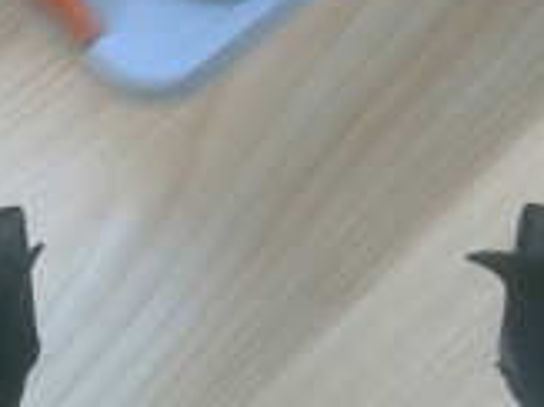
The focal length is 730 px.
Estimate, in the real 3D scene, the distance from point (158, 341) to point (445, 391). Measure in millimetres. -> Around 84 mm.
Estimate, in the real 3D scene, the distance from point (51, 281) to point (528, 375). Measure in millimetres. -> Around 155 mm.
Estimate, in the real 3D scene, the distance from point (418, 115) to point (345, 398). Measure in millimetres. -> Around 94 mm.
